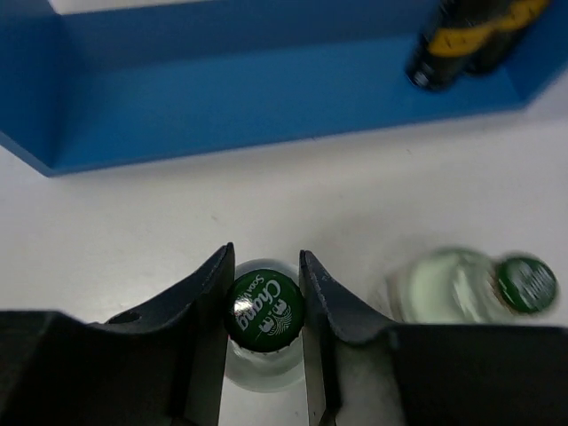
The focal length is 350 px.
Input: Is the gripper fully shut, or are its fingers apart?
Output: Open, fingers apart
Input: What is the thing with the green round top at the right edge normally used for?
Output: It's normally used for holding something and keeping it closed under its lid.
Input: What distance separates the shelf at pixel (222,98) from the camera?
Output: About 36.1 cm.
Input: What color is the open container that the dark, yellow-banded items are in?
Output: Blue
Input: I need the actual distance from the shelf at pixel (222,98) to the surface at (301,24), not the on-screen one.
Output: About 13.5 cm.
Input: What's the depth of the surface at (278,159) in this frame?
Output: About 34.9 cm.
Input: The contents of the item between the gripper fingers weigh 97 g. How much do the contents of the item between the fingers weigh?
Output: The contents weigh 97 g.
